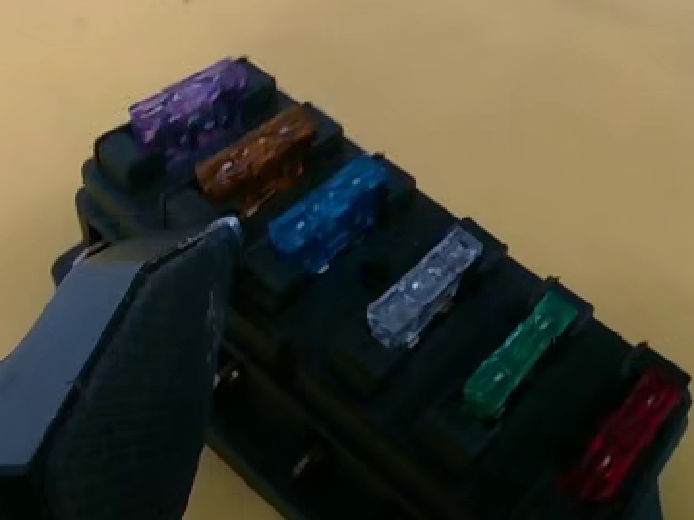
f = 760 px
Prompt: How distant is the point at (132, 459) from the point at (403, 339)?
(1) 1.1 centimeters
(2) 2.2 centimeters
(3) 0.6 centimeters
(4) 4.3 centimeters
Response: 4

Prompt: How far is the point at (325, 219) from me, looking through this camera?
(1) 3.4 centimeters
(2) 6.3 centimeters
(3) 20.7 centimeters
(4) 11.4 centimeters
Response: 4

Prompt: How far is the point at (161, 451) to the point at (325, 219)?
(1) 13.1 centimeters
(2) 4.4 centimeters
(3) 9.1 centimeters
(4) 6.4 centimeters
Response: 2

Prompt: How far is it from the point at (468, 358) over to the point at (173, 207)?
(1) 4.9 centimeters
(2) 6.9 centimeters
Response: 1

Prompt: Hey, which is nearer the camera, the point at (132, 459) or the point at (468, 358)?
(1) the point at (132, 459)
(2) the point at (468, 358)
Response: 1

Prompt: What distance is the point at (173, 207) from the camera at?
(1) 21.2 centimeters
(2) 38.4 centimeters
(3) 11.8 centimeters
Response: 3

